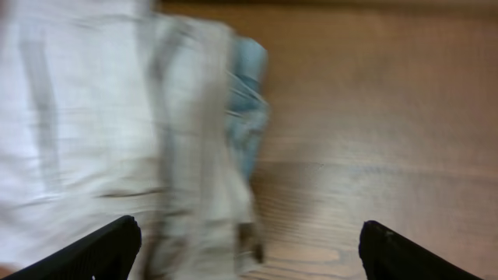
Input: what's the forward distance to the sky-blue garment seen at (247, 108) from the fingertips along the gripper's pointing direction
(Unit: cm)
Output: 12.4
Input: Teleop check: in the wrist view, should I jog up or down to line up with the sky-blue garment seen at (247, 108), and how far? (Unit: cm)
Output: 0.6 up
